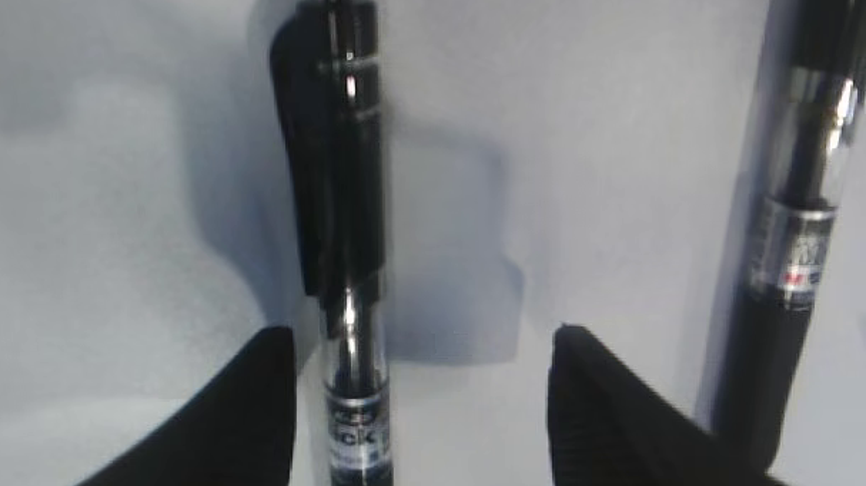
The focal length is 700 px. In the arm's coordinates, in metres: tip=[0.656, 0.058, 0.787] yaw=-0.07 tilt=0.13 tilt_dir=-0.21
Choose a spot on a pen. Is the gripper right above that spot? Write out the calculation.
Pen: pixel (823, 87)
Where the gripper would land: (415, 340)
Gap right in the picture ≈ 0.066 m
Gap up in the picture ≈ 0.048 m
Picture right, in the arm's axes = (cos(yaw), sin(yaw)) = (cos(-0.07), sin(-0.07)) = (0.998, -0.070)
Picture up, in the arm's axes = (-sin(yaw), cos(yaw)) = (0.070, 0.998)
Move = gap right × picture right + gap up × picture up = 0.066 × (0.998, -0.070) + 0.048 × (0.070, 0.998) = (0.069, 0.043) m
Goal = tip + move = (0.656, 0.058) + (0.069, 0.043) = (0.725, 0.101) m
Length of the move = √(0.069² + 0.043²) = 0.081 m
Lined up (within 0.02 m)? 0.081 ≥ 0.02, so no
